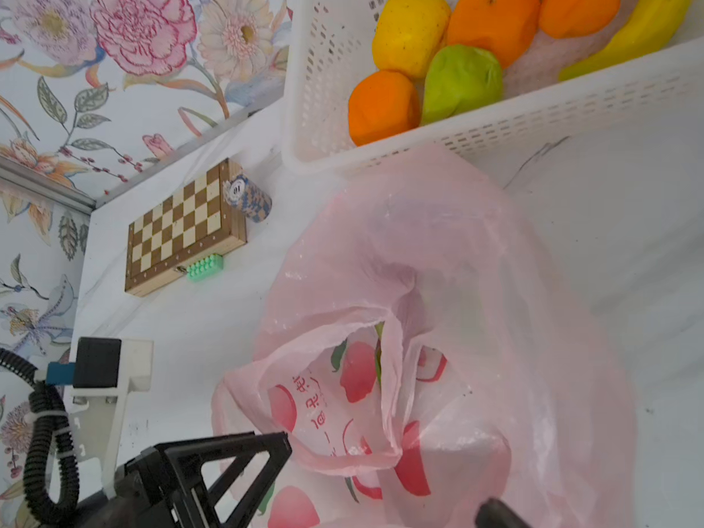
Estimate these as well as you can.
**Sweeping your eyes right to left across the picture, which one do you see second, the banana or the pear-shaped green fruit at [465, 69]?**
the pear-shaped green fruit

**If I crop the image to keep only what lies right of the gripper, will the yellow fruit at [412, 27] still be in the crop?**
yes

**An instruction says 'move ___ from the yellow fruit at [412, 27] to reach the banana' in the camera's view. Which word would make it wrong, left or right?**
left

**If the goal is to get the pear-shaped green fruit at [465, 69] farther from the photo's vertical midline, should I tap its left or right side?**
left

